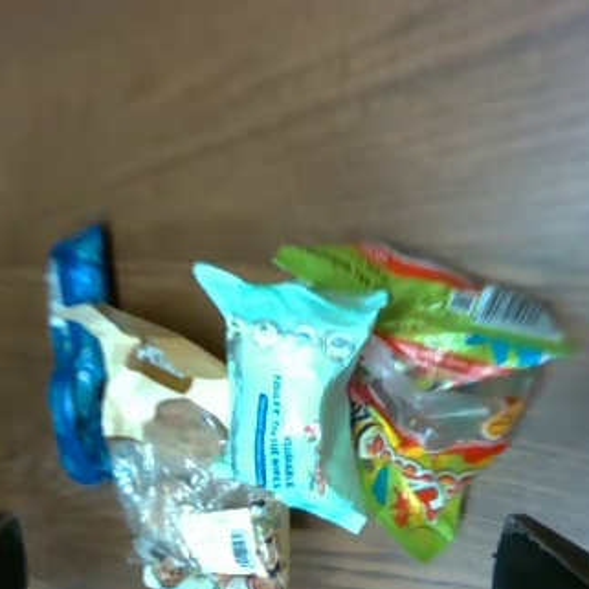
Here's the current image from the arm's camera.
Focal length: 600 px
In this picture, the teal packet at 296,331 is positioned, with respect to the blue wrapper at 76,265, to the right.
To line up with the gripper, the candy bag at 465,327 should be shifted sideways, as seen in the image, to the left.
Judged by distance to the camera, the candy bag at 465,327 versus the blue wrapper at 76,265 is closer.
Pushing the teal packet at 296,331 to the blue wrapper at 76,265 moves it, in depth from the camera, farther
